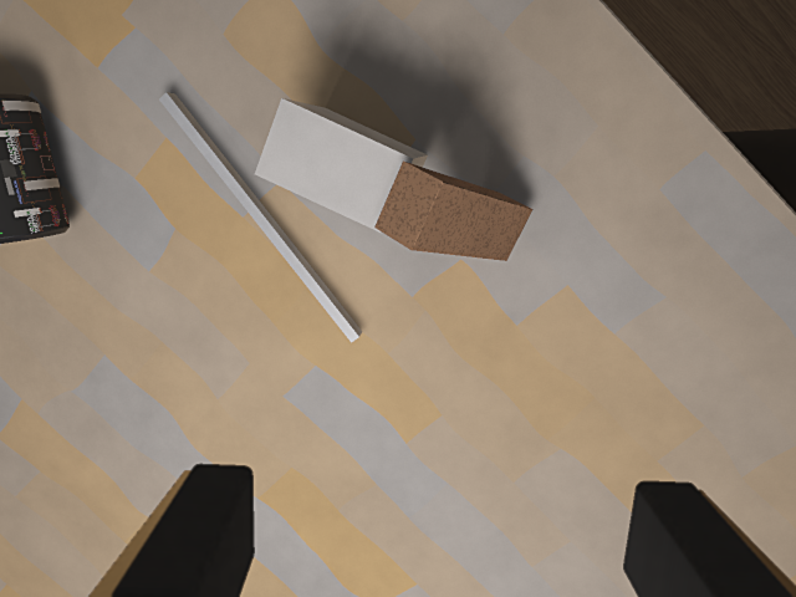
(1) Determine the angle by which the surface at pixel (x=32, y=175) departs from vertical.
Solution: 18 deg
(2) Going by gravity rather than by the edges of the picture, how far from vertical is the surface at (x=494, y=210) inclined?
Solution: 31 deg
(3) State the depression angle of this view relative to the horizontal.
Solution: 73 deg
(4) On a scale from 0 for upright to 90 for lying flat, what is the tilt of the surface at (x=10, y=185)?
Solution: 46 deg
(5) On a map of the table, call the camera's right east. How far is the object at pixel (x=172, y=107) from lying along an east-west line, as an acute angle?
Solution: 52 deg
